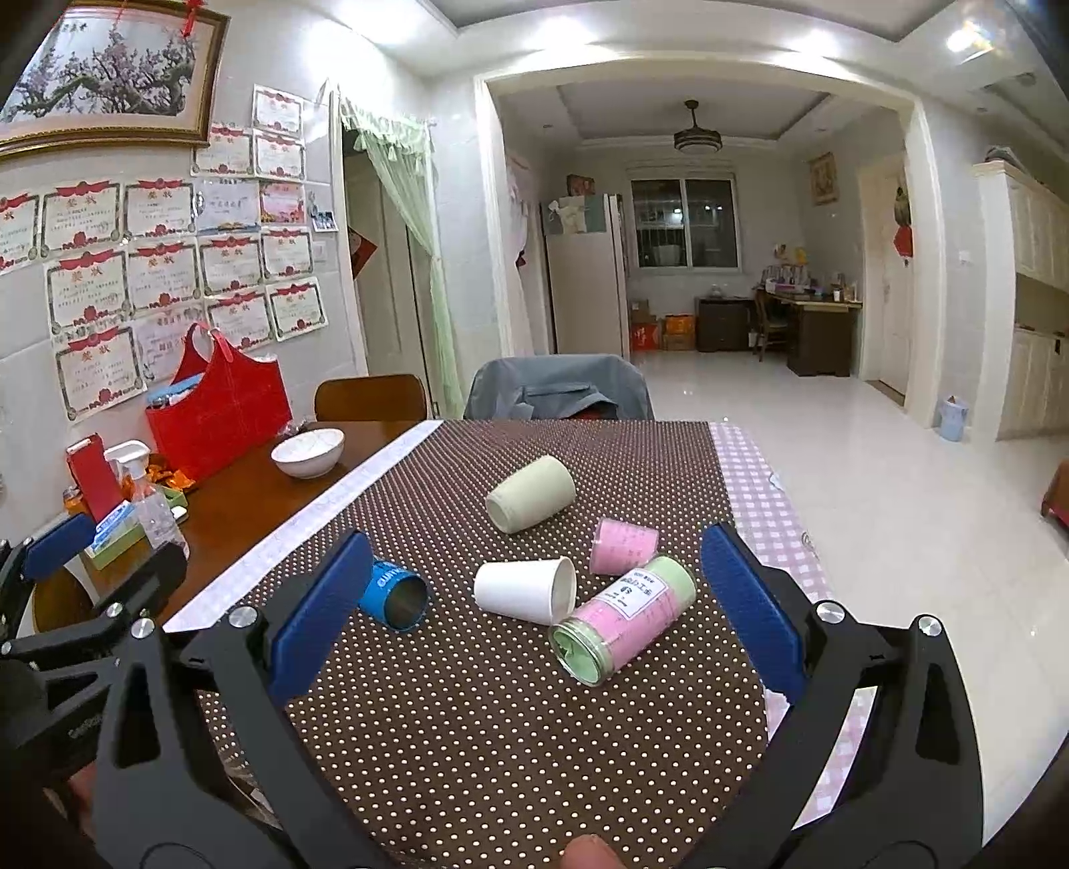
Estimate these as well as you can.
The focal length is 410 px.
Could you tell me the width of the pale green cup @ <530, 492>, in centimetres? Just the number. 7.5
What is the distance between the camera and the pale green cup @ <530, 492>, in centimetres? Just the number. 52.0
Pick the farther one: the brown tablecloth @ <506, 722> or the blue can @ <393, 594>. blue can
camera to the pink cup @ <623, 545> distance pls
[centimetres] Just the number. 40.9
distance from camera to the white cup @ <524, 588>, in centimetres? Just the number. 35.8
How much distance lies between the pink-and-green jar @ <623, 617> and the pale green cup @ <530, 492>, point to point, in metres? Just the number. 0.242
